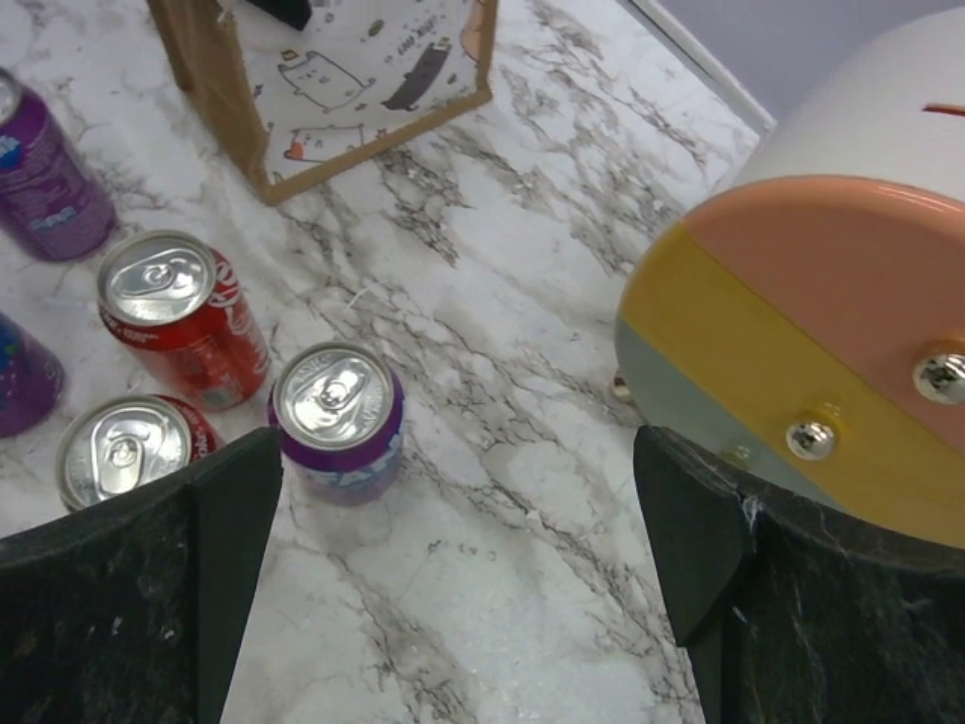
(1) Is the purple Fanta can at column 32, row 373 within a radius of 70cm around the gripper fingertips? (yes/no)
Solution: Yes.
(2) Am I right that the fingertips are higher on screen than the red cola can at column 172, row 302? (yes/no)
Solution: No.
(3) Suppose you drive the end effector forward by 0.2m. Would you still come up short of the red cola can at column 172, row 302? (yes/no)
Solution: No.
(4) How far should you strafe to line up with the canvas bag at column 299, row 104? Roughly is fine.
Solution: 11cm left to line up with the canvas bag at column 299, row 104.
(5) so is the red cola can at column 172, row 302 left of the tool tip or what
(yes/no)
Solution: Yes.
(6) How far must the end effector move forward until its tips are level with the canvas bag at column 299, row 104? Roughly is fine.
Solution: Something like 30cm.
